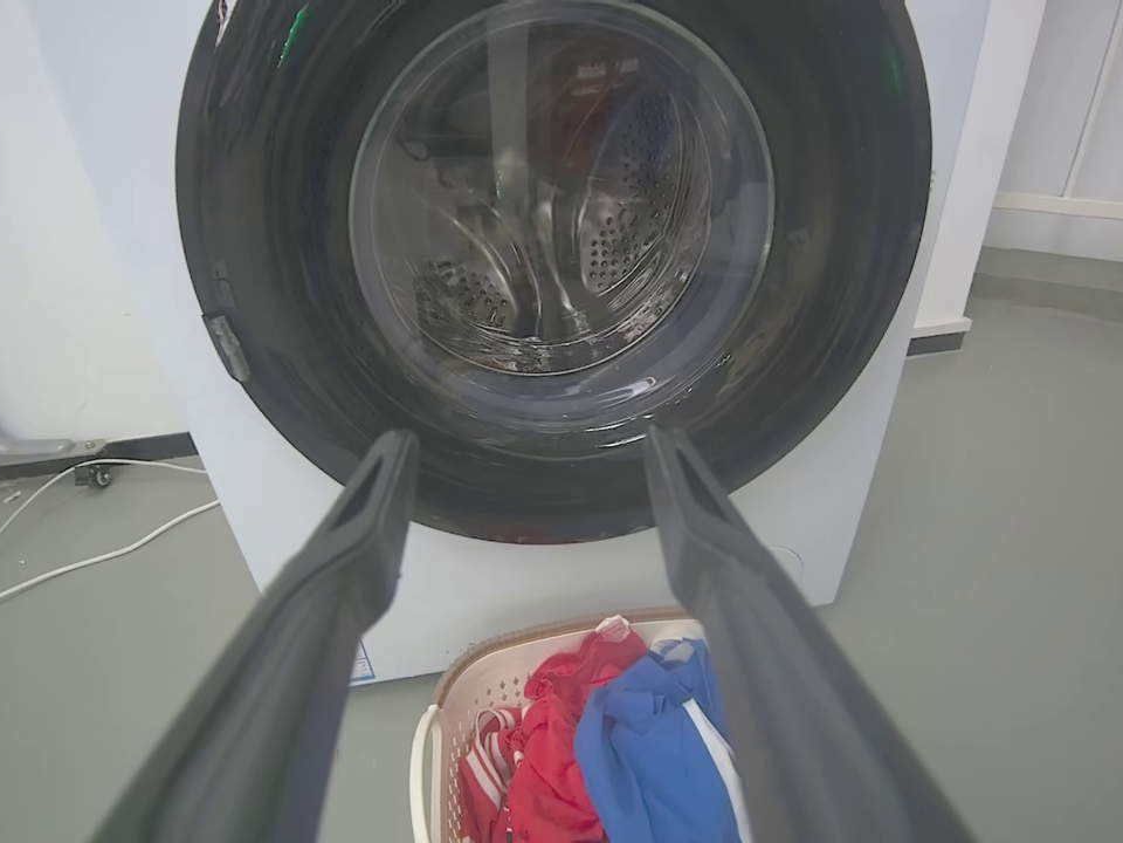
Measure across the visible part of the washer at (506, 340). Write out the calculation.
Real size ≈ 60.4 cm
Edge pixels: (154, 340), (907, 340)
Size in pixels = 907 - 154 = 753 px
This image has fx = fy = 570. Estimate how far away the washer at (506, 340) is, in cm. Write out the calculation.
Distance = focal length × real size / size in pixels = 570 × 60.4 / 753 = 45.7 cm
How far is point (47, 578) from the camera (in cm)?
85.0
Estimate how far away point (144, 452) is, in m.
1.087
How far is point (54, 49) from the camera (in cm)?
31.6
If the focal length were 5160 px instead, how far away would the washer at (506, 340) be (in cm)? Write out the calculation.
Distance = focal length × real size / size in pixels = 5160 × 60.4 / 753 = 413.9 cm
